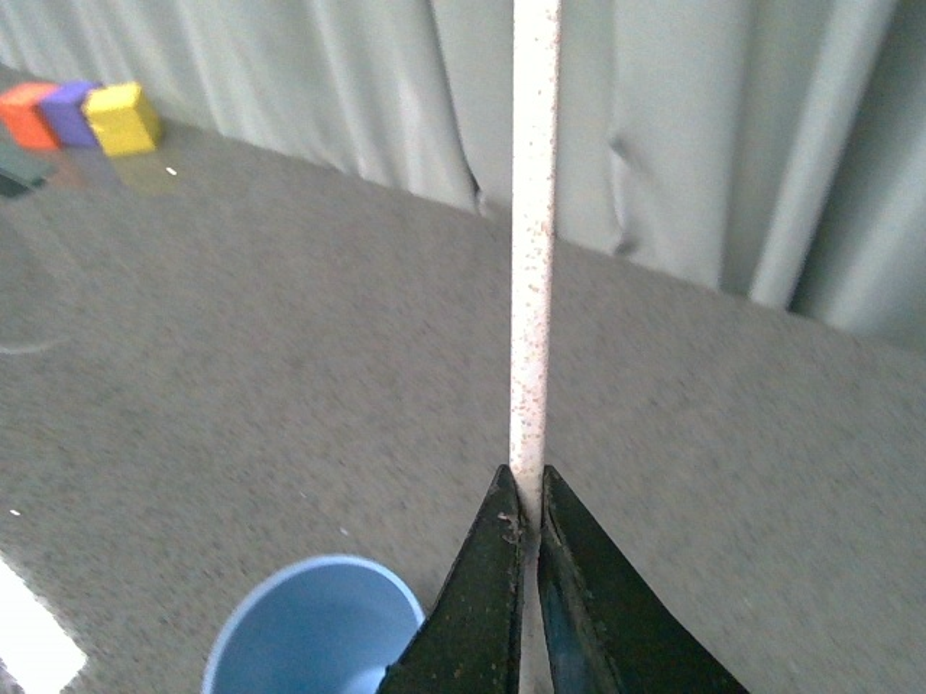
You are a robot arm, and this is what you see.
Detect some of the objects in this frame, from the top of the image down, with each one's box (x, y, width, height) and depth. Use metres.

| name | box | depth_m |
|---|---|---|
| gray curtain | [0, 0, 926, 350] | 0.407 |
| purple block | [39, 81, 61, 66] | 0.721 |
| yellow block | [82, 82, 80, 74] | 0.706 |
| blue cup | [201, 555, 223, 139] | 0.249 |

